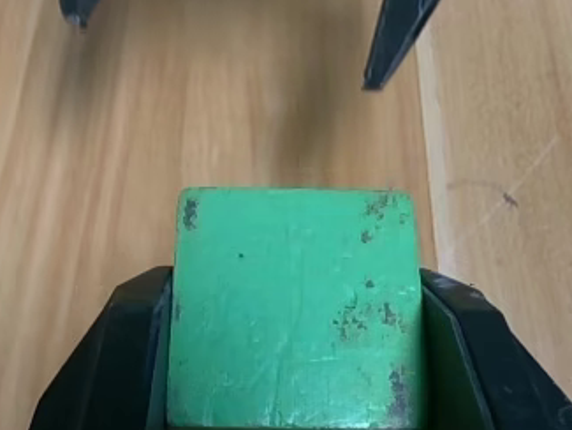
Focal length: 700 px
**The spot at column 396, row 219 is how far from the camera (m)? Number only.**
0.119

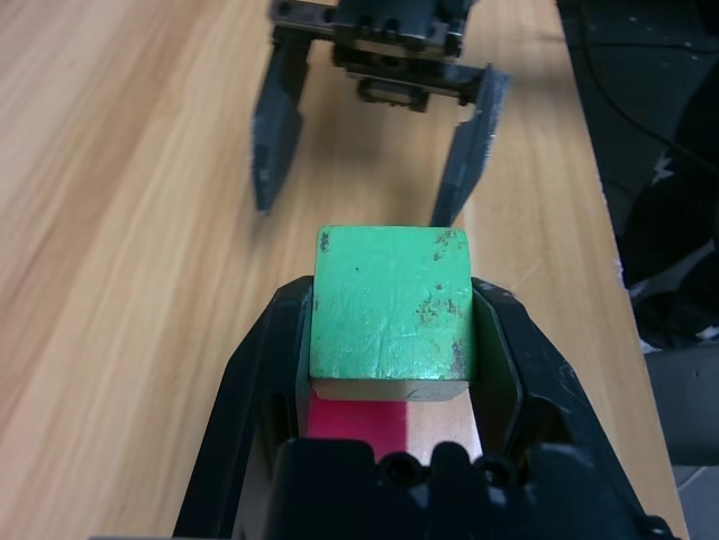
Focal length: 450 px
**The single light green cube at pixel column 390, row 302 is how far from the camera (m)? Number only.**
0.110

